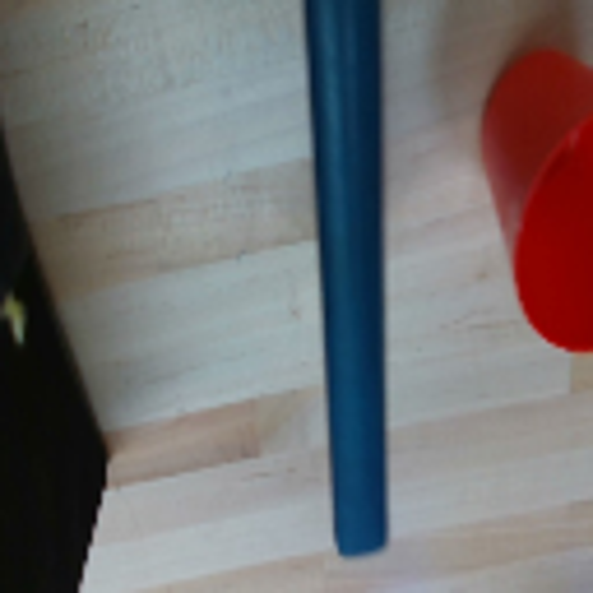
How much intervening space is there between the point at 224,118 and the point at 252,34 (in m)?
0.03

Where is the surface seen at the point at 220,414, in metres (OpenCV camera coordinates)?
(-0.050, 0.057, 0.367)

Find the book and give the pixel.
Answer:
(349, 266)

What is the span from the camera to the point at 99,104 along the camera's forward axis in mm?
290

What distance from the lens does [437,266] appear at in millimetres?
330

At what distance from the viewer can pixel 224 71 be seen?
0.29 metres

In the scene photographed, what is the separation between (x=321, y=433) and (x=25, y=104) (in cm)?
22.4

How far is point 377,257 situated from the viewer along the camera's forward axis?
0.16 metres

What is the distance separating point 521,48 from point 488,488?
0.728 ft

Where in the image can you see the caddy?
(34, 372)

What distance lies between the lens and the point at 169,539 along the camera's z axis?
0.41 m

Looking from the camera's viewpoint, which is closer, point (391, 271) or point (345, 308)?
point (345, 308)

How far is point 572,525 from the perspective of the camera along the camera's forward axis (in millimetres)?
411

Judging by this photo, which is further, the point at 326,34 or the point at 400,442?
the point at 400,442

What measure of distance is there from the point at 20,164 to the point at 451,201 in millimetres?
230

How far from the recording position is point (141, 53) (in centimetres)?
28.1

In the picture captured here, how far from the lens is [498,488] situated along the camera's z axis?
1.301 feet

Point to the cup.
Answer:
[548,196]

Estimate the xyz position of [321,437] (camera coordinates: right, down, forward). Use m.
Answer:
(0.016, 0.070, 0.376)

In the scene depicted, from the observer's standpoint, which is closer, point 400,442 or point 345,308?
point 345,308
